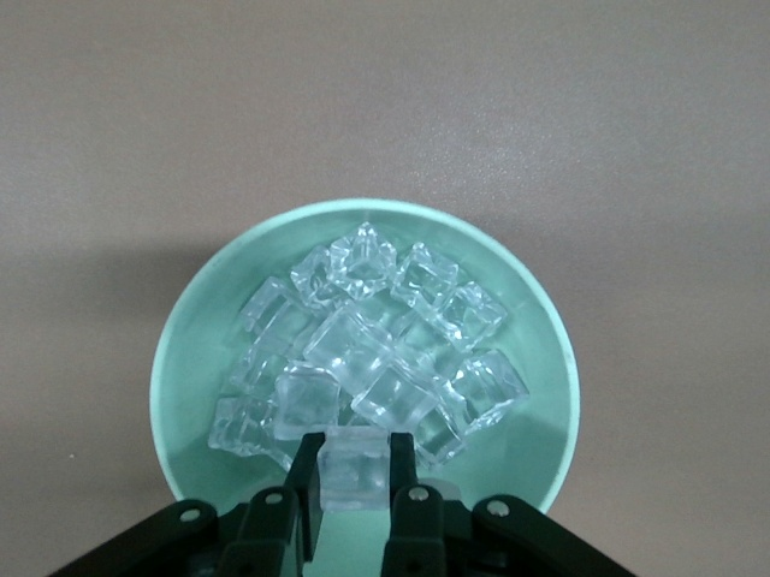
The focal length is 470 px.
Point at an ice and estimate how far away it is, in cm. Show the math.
Location: (362, 257)
Opposite edges: (338, 240), (387, 287)
Size in pixels = sqrt((387 - 338)^2 + (287 - 240)^2) = 68 px
Physical size ≈ 2.4 cm
Depth = focal length * physical size / size in pixels = 470 * 2.4 / 68 = 16.6 cm
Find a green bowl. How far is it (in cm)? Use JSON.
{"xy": [520, 457], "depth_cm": 16.2}
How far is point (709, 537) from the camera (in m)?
0.211
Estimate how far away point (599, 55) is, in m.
0.181
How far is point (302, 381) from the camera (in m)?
0.165
